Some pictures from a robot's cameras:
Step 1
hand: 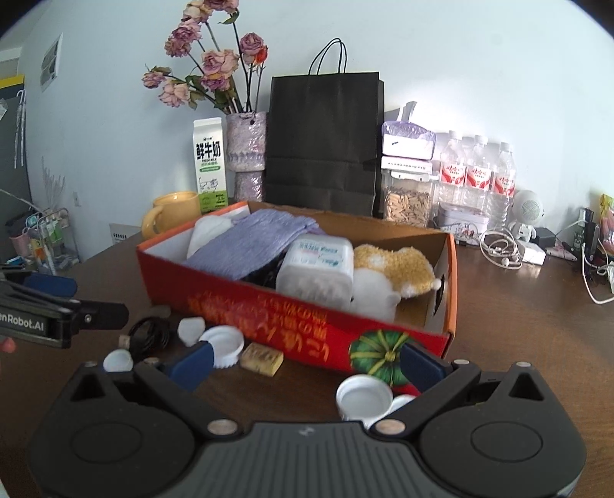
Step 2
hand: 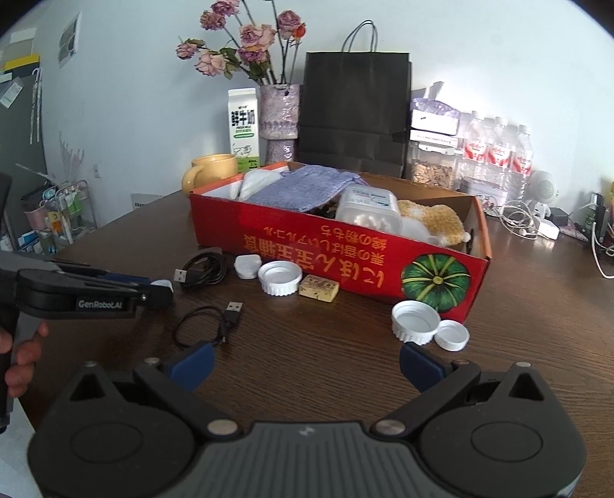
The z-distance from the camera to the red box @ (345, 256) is 0.254 m.
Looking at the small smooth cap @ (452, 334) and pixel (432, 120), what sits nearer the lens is the small smooth cap @ (452, 334).
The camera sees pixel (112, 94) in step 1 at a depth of 0.816 m.
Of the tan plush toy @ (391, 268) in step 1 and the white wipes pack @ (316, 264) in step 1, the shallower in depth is the white wipes pack.
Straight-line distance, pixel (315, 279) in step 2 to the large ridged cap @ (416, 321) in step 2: 0.101 m.
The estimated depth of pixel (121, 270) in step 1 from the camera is 0.396 m.
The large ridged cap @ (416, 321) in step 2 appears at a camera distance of 0.224 m.
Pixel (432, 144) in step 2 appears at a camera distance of 0.501 m.
